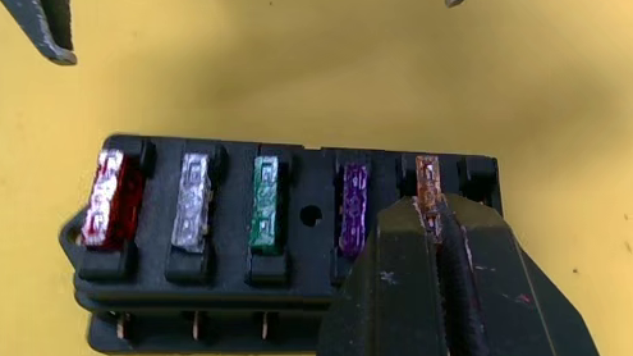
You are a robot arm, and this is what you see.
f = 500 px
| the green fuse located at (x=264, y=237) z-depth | 0.11 m |
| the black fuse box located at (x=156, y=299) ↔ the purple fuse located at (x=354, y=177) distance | 0.05 m |
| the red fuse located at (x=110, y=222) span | 0.02 m |
